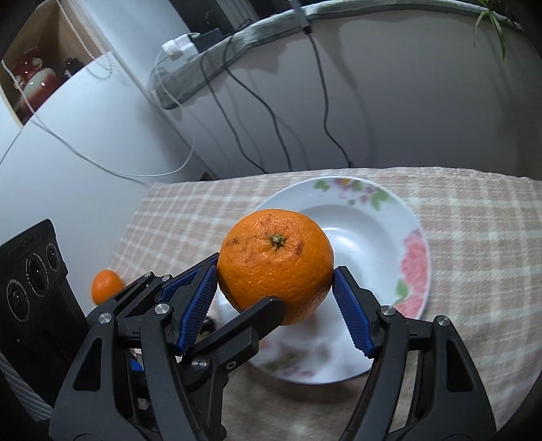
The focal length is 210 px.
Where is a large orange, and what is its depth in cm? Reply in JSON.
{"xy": [279, 253], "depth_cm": 10.3}
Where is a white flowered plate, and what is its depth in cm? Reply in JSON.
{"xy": [375, 234], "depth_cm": 16.3}
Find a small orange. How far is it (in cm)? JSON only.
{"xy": [108, 284], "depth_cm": 26.1}
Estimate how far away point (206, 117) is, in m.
0.465
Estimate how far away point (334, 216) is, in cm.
19.2
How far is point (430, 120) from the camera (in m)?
0.272
